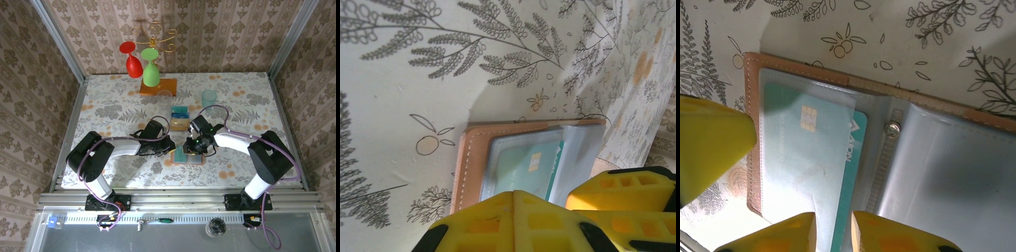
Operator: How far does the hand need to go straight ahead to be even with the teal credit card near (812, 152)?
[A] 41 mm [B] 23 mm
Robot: B
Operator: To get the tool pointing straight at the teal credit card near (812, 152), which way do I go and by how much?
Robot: 10 mm to the left, then 19 mm up
